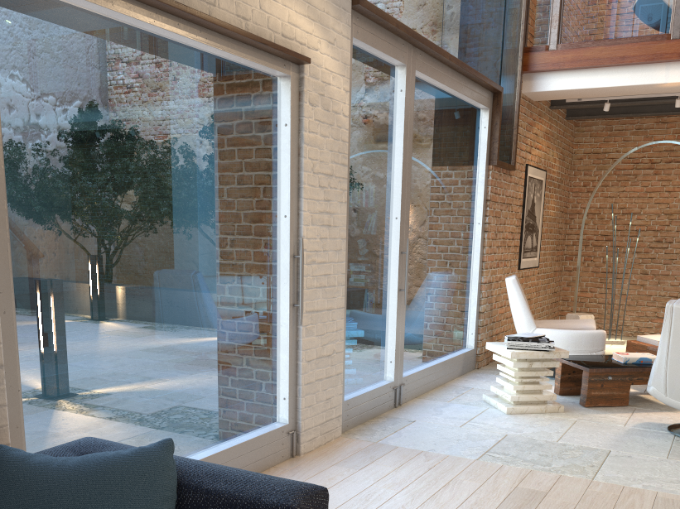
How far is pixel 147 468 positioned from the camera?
6.80 ft

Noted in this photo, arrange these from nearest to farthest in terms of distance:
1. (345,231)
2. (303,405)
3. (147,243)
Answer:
(147,243) → (303,405) → (345,231)

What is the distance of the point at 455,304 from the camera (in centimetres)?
700

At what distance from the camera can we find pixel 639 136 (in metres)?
10.3

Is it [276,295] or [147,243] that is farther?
[276,295]

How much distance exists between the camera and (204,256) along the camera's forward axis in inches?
145

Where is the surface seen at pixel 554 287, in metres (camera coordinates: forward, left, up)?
(10.32, -3.04, -0.47)

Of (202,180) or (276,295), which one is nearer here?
(202,180)

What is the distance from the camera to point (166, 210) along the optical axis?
135 inches

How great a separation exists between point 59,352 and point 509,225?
6.05 meters

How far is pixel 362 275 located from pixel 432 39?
3.20 m

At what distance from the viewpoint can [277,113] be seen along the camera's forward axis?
4234mm

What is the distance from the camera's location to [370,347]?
5.39m

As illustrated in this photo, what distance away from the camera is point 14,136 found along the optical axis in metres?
2.74

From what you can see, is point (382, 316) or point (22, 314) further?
point (382, 316)

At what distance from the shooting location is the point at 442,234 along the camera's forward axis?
21.6 ft

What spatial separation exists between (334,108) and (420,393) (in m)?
2.68

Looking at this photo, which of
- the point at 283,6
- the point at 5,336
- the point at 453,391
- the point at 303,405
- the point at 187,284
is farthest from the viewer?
the point at 453,391

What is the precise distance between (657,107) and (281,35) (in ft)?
22.9

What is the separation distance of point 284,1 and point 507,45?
397cm

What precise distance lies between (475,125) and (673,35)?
2.08m

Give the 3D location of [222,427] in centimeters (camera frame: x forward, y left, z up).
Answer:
(382, 64, -93)

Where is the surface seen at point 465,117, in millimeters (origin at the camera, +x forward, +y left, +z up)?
(6934, -1150, 1216)
